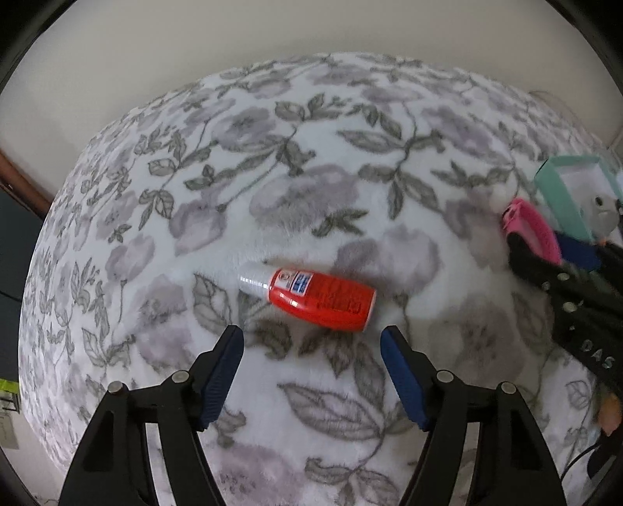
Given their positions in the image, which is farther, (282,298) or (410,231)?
(410,231)

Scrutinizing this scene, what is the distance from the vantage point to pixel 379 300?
0.127 m

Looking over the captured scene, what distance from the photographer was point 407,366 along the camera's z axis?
0.253 ft

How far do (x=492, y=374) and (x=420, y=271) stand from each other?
8.1cm

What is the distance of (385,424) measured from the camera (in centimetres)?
10.3

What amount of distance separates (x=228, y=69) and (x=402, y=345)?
0.437m

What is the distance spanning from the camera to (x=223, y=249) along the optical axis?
0.496 ft

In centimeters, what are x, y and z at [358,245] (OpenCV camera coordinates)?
(2.8, -1.3, 14.0)

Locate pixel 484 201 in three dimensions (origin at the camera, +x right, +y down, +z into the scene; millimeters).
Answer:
(129, -49, 138)

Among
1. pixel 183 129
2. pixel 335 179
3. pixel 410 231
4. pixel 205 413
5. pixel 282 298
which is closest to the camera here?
pixel 205 413

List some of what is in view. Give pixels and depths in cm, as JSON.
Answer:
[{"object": "floral blanket", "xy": [311, 175], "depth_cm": 16.3}, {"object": "red bottle", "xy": [311, 295], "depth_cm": 11.5}]

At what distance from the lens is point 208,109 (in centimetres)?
22.6

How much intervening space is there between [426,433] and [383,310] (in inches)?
3.05

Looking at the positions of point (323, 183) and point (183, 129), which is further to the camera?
point (183, 129)

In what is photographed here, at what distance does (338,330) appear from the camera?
12.5 centimetres

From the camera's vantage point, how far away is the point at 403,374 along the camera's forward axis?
0.079 meters

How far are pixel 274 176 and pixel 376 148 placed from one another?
3.22 inches

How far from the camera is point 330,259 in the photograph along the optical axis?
139 millimetres
